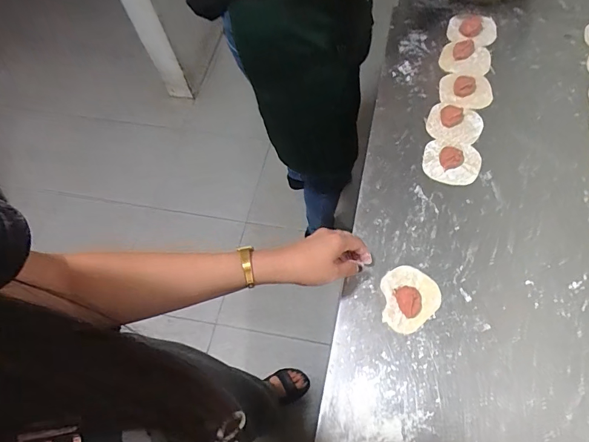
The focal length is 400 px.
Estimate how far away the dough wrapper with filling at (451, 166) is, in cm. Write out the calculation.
Edges: (421, 163), (482, 163)
True size ≈ 9.2 cm
Size in the image = 482 - 421 = 61 px
Distance from the camera = focal length × true size / size in the image = 400 × 9.2 / 61 = 60.3 cm
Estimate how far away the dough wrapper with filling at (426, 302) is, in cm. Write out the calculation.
Edges: (407, 265), (407, 335)
True size ≈ 9.2 cm
Size in the image = 335 - 265 = 70 px
Distance from the camera = focal length × true size / size in the image = 400 × 9.2 / 70 = 52.6 cm
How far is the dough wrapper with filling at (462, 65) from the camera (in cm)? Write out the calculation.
Edges: (439, 57), (491, 63)
True size ≈ 9.2 cm
Size in the image = √((491 - 439)² + (63 - 57)²) = 52 px
Distance from the camera = focal length × true size / size in the image = 400 × 9.2 / 52 = 70.8 cm
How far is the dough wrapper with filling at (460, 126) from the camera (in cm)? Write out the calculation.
Edges: (425, 124), (483, 124)
True size ≈ 9.4 cm
Size in the image = 483 - 425 = 58 px
Distance from the camera = focal length × true size / size in the image = 400 × 9.4 / 58 = 64.8 cm
